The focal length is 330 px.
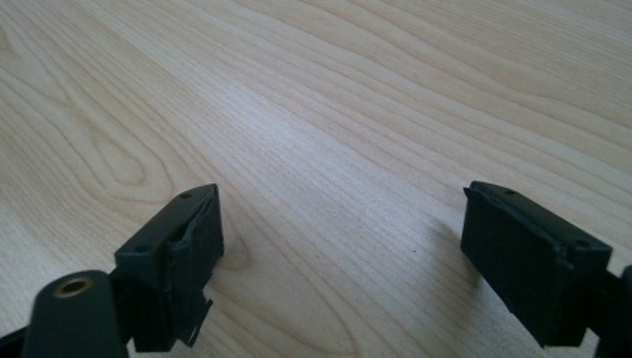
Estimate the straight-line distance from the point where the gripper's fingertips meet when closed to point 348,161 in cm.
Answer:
1.4

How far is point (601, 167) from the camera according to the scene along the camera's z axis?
0.117m

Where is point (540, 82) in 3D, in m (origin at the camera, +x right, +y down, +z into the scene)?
(0.096, -0.041, 0.138)

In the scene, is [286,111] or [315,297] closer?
[315,297]

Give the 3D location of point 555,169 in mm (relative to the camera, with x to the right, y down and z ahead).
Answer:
(87, -3, 117)

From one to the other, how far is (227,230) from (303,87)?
0.221 feet

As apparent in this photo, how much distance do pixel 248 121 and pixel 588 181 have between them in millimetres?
126

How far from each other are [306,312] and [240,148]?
0.062 meters

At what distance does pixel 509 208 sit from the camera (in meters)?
0.072

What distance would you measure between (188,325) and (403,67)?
0.127 metres

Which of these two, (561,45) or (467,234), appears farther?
(561,45)

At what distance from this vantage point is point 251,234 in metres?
0.104

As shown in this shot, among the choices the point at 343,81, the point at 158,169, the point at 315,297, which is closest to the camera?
the point at 315,297

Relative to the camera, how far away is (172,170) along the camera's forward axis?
116 millimetres

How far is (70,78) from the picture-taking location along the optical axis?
13.9cm

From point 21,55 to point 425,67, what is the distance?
0.594ft

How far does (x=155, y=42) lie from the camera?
15.0 cm

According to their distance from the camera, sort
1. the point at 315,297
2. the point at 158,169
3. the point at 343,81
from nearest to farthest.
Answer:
1. the point at 315,297
2. the point at 158,169
3. the point at 343,81

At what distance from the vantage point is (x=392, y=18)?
0.521 feet

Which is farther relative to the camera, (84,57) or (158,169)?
(84,57)

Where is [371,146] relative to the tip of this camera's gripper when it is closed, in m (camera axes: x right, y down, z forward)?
(0.012, -0.018, 0.009)

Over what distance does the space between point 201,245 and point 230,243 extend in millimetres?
31

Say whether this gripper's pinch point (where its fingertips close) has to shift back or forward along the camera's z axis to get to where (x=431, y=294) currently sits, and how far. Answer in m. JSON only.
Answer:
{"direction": "back", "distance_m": 0.017}

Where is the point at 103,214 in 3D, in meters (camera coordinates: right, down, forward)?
(-0.071, 0.012, 0.108)

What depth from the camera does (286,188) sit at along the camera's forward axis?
11.3 centimetres

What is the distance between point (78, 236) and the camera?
104 mm

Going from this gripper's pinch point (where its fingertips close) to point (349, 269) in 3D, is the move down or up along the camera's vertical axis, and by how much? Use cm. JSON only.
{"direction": "down", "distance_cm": 2.1}
